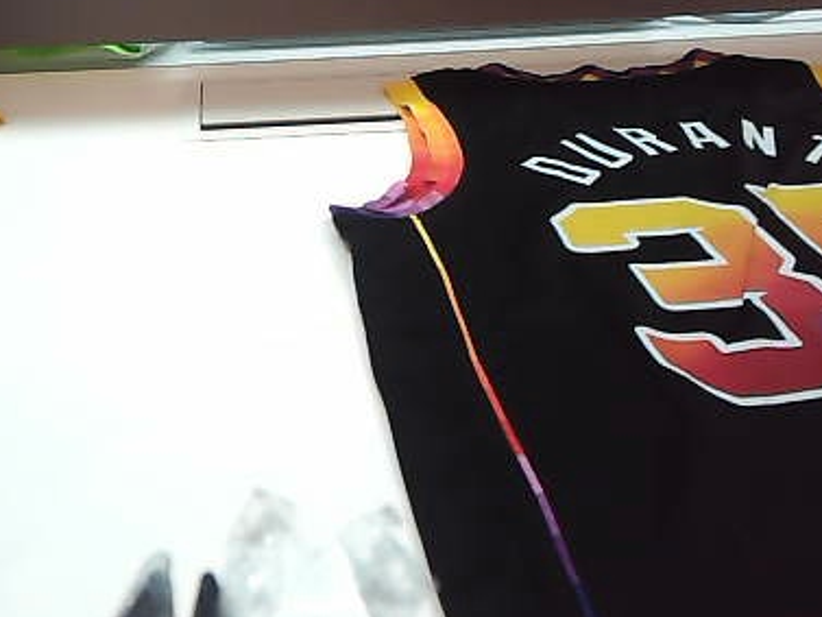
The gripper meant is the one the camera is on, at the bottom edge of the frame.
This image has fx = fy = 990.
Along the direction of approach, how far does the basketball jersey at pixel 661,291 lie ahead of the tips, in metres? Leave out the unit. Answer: 0.311
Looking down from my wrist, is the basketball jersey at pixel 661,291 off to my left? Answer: No.
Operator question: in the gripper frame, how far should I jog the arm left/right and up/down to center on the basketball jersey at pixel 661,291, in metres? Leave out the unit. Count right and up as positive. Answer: (0.178, -0.169)
